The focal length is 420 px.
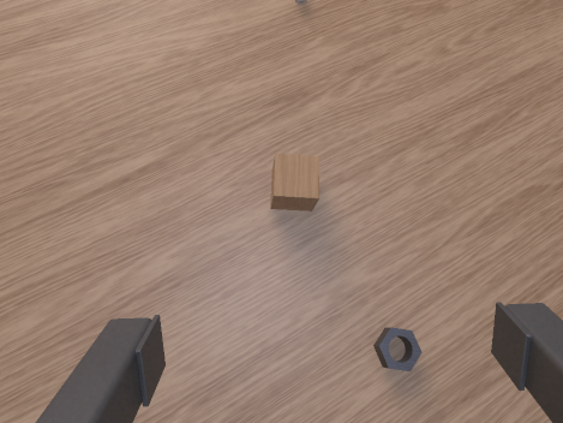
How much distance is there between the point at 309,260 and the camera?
30.7 cm

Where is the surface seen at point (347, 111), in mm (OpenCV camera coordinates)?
(56, -84, 345)

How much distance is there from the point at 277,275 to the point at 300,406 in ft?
0.278

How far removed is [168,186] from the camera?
31.3cm

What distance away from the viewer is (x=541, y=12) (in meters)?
0.397

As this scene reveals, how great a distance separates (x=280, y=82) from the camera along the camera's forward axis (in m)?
0.346

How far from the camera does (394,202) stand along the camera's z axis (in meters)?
0.325

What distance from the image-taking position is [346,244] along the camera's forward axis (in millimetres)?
313

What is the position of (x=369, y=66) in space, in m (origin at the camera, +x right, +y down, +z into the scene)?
(0.078, -0.128, 0.359)

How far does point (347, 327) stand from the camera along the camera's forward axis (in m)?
0.296

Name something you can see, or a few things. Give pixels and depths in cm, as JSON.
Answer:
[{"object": "nut", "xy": [409, 347], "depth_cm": 28.7}, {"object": "block", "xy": [294, 182], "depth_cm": 28.9}]

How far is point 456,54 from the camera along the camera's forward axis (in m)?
0.372

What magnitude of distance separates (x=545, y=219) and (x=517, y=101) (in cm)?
11.0
